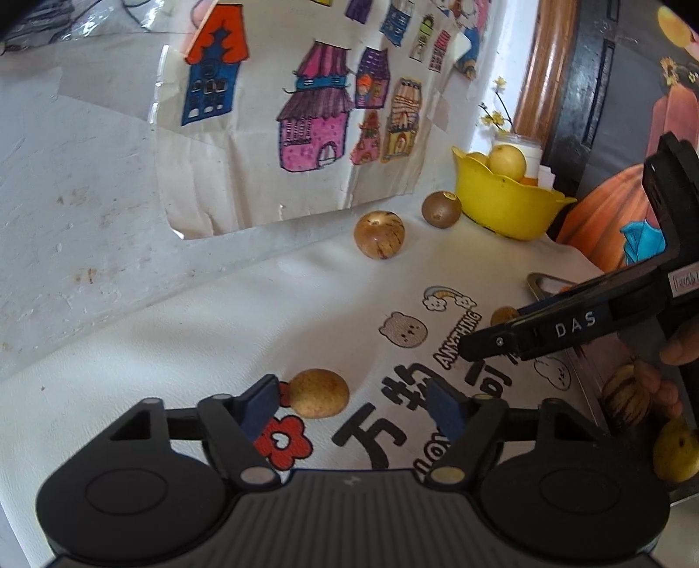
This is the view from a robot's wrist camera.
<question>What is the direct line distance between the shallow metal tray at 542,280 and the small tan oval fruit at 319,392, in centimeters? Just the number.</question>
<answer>32.0</answer>
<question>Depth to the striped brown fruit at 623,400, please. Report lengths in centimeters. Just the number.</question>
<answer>17.0</answer>
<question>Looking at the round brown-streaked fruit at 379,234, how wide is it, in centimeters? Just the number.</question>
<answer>4.8</answer>
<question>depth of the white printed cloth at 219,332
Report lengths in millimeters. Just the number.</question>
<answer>188</answer>
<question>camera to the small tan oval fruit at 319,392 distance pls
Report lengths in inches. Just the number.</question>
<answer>5.7</answer>
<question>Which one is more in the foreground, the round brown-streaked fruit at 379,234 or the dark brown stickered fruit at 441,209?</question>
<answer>round brown-streaked fruit</answer>
